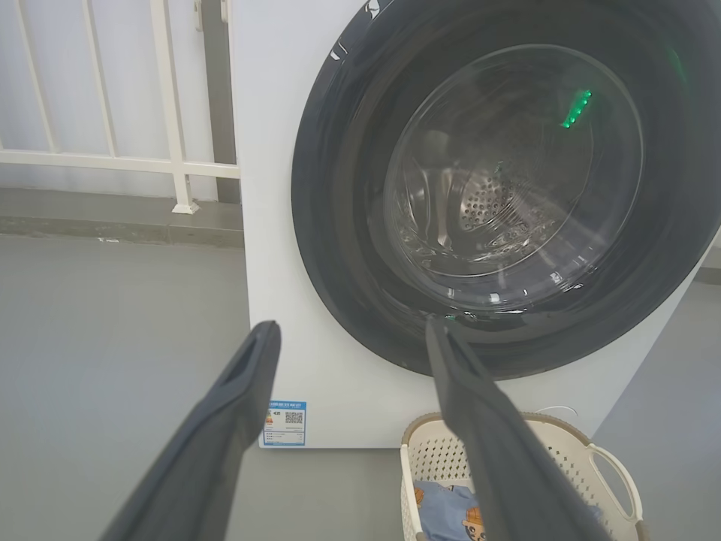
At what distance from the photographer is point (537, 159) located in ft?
1.350

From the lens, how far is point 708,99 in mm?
323

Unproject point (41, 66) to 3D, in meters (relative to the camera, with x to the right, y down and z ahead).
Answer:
(-0.820, -0.524, 0.903)

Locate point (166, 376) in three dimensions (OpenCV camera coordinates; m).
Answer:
(-0.367, 0.201, 0.706)

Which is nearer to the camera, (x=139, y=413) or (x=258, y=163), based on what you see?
(x=258, y=163)

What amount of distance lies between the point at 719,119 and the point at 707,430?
0.692m

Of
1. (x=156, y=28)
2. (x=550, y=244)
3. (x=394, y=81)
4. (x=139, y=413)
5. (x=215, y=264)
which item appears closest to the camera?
(x=394, y=81)

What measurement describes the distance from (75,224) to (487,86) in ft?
3.860

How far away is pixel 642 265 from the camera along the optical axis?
1.381ft

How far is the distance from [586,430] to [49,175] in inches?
60.21

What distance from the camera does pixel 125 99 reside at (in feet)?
3.189

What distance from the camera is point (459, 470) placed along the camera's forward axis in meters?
0.563

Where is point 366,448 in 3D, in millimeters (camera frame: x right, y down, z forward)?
(9, 293, 618)

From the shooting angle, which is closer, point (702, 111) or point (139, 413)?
point (702, 111)

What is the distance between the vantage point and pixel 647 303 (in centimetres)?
43.5

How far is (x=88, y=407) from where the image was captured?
0.627 meters

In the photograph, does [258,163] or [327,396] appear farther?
[327,396]

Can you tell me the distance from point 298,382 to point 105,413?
1.234 ft

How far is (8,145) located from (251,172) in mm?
1128

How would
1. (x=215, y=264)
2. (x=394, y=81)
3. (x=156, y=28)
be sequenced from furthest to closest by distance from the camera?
(x=215, y=264), (x=156, y=28), (x=394, y=81)

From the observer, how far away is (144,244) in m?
1.126

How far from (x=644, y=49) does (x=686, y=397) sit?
2.677ft

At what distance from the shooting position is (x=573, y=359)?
47.0 cm
